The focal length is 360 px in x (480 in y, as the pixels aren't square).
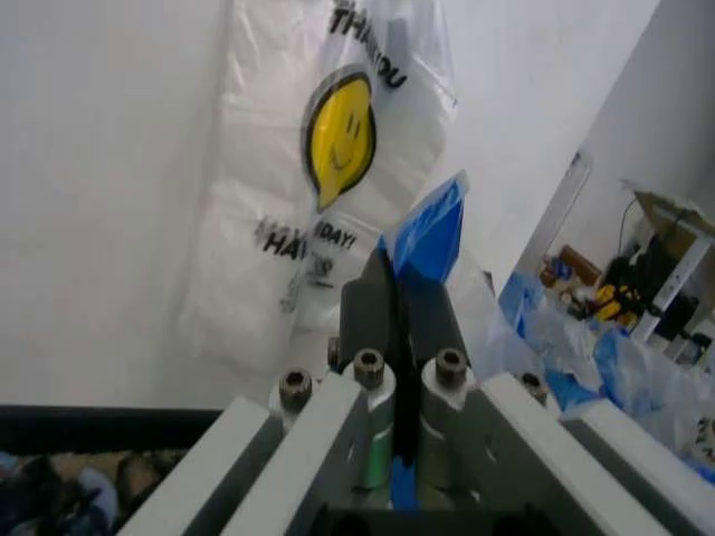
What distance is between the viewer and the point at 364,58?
345 millimetres

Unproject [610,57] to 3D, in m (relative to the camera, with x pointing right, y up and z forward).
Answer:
(0.431, 0.273, 0.615)

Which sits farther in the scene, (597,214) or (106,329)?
(597,214)

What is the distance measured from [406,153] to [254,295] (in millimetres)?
236

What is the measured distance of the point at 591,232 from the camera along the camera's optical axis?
421.1cm

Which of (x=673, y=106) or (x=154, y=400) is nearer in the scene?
(x=154, y=400)

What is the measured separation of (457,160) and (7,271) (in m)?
0.532

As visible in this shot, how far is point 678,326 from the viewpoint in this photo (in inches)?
90.54

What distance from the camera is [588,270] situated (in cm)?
434.6

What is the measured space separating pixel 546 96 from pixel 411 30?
30.3cm

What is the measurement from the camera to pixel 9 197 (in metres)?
0.304

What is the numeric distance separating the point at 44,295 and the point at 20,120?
0.128 metres

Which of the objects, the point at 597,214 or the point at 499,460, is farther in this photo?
the point at 597,214

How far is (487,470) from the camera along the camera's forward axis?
0.234 feet

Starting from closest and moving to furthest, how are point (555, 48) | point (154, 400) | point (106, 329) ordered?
point (106, 329) → point (154, 400) → point (555, 48)

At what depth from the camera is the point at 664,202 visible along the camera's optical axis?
148.9 cm

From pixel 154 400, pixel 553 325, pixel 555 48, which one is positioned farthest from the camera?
pixel 553 325

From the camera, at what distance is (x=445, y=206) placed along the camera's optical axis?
12.4 centimetres

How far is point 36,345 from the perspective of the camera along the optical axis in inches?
14.20

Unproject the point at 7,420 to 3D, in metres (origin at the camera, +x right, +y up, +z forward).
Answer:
(-0.364, -0.117, 0.371)

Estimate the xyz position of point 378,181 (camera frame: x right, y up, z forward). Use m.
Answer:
(0.026, 0.085, 0.460)

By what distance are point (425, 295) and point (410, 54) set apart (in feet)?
1.164

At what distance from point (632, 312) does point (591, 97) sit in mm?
3380
